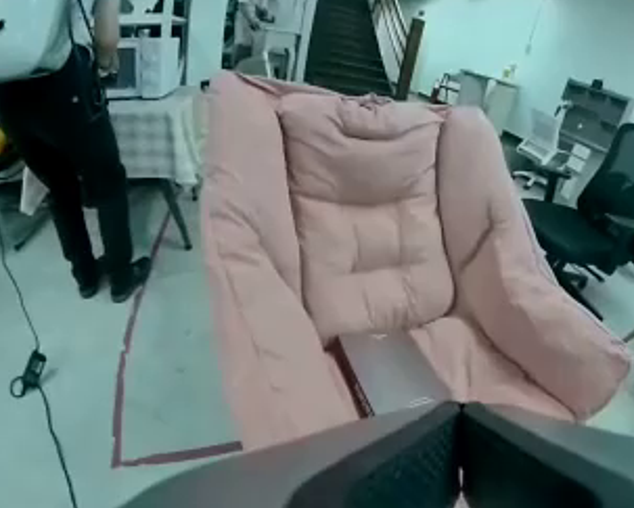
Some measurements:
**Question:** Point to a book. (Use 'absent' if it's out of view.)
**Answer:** (390, 366)

